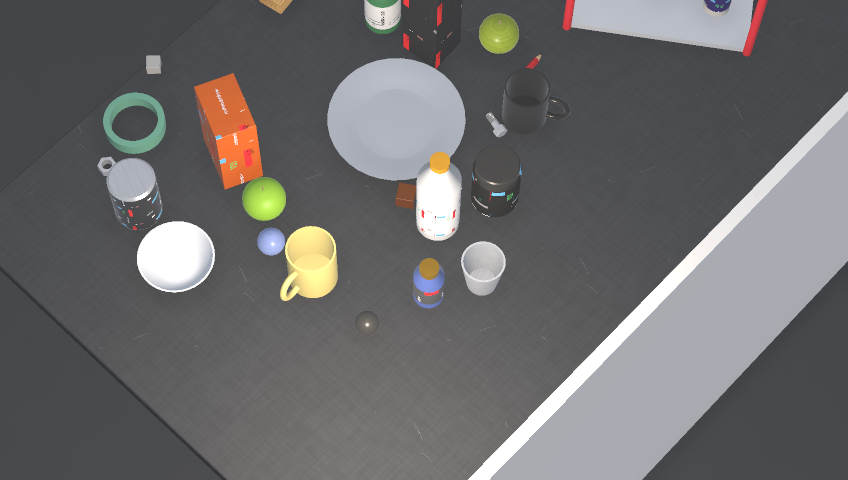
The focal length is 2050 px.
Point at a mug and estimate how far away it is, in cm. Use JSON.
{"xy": [310, 263], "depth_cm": 315.4}
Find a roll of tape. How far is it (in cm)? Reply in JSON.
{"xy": [126, 103], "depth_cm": 325.7}
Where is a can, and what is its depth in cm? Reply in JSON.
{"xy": [134, 193], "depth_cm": 308.3}
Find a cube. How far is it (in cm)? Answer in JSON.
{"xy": [406, 195], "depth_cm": 317.7}
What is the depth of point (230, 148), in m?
3.10
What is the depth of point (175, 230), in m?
3.16
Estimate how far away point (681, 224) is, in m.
3.19
